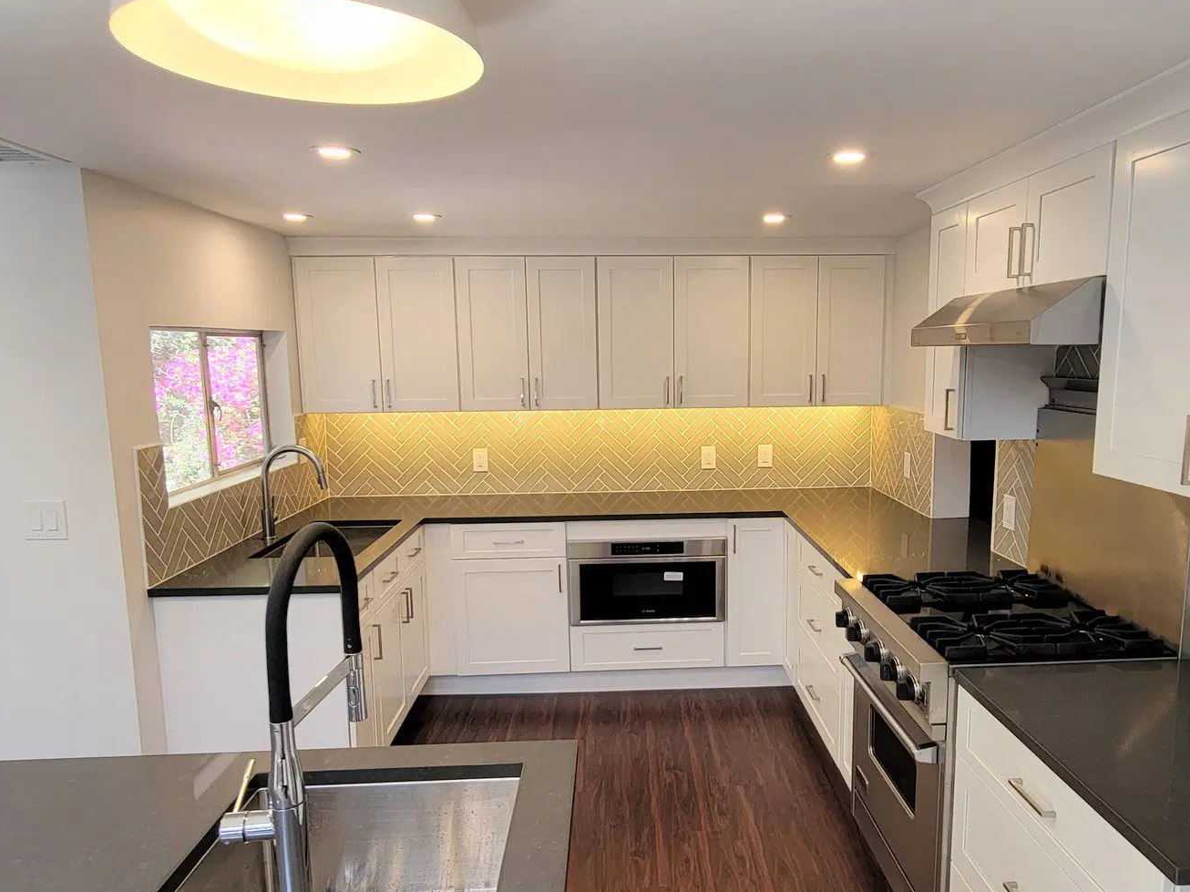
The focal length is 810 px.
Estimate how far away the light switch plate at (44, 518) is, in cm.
254.9
